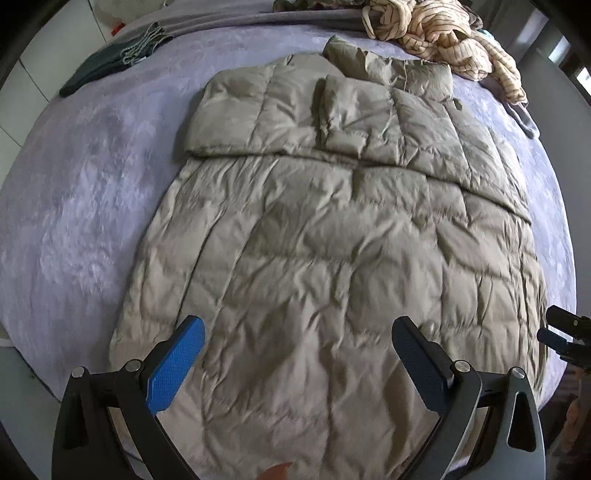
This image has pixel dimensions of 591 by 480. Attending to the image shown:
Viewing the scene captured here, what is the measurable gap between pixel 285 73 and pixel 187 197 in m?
0.213

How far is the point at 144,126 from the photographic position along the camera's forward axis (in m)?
0.257

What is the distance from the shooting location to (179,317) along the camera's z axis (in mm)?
180

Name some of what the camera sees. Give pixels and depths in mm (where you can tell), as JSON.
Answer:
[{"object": "lavender bed cover", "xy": [74, 203]}, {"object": "dark fringed scarf", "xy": [110, 62]}, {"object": "khaki quilted puffer coat", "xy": [332, 240], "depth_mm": 191}]

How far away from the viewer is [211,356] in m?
0.167

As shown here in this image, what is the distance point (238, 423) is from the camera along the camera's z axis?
14.1 cm

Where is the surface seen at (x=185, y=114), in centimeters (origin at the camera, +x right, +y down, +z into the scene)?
(-16.8, -20.7, 26.8)

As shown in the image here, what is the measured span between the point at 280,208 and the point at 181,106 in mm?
259

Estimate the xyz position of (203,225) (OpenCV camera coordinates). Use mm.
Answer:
(-90, -26, 206)

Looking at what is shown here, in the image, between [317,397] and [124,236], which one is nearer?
[317,397]

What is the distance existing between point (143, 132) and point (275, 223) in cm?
27.1

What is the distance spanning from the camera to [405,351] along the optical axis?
89mm

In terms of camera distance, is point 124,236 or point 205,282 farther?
point 124,236

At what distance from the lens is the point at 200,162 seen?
0.765 feet

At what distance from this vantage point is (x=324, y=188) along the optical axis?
215 millimetres

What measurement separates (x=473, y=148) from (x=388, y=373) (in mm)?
317

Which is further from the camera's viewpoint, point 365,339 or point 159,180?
point 159,180

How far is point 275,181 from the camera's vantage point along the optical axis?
220mm
